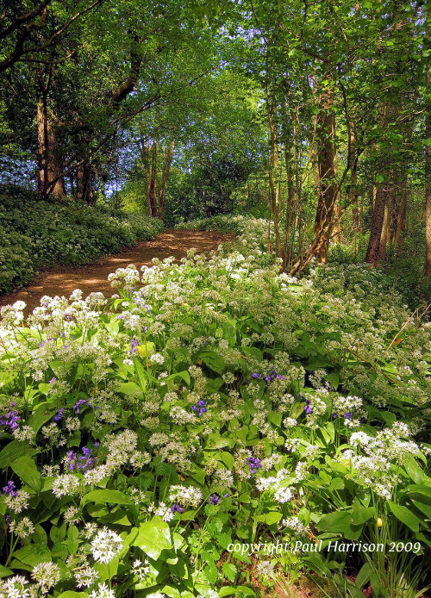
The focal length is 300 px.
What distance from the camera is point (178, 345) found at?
2.87 metres

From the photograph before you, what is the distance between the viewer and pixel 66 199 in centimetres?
1331

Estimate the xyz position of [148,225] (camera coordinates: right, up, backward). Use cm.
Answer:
(-356, 393, -1609)

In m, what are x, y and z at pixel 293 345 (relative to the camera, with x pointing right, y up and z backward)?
(0.80, -0.47, -3.08)

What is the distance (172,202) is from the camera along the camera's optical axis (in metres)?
28.5

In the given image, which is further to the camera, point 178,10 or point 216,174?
point 216,174

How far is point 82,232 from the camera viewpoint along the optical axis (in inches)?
408

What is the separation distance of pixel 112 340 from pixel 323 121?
19.7 feet

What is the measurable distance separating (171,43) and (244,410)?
12720mm

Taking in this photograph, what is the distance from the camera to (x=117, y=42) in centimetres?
1030

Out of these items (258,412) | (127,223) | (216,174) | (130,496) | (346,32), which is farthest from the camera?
(216,174)

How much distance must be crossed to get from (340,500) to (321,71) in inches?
235

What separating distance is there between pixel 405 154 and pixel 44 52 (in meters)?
11.8

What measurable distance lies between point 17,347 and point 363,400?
131 inches

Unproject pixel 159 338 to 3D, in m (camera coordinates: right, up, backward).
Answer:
(-0.61, -0.43, -3.29)

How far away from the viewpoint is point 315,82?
17.0 feet

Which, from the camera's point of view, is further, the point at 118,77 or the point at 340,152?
the point at 118,77

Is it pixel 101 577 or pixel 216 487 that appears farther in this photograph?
pixel 216 487

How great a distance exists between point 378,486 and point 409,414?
1.22m

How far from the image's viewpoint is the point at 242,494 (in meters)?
2.04

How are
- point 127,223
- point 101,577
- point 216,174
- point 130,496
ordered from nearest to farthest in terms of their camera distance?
point 101,577
point 130,496
point 127,223
point 216,174

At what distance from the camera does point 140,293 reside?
13.9 feet

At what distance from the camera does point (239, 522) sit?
1.97 metres
